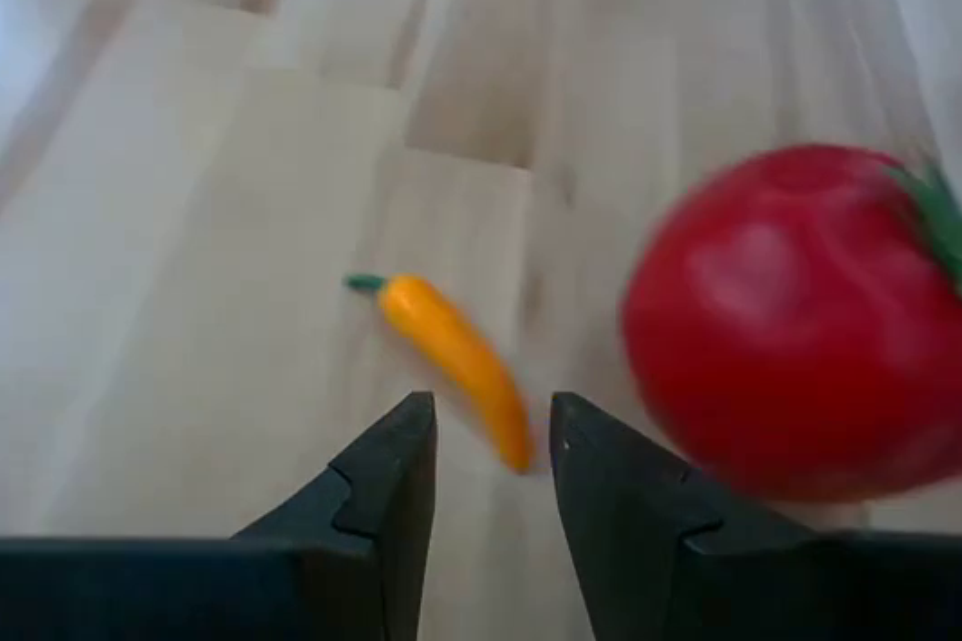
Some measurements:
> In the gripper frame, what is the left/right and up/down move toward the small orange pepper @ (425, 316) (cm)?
left: 1.5 centimeters, up: 1.0 centimeters
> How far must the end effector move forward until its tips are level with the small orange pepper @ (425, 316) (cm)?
3.1 centimeters
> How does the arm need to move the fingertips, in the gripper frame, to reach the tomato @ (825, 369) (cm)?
right: 4.8 centimeters, up: 1.8 centimeters, back: 1.6 centimeters
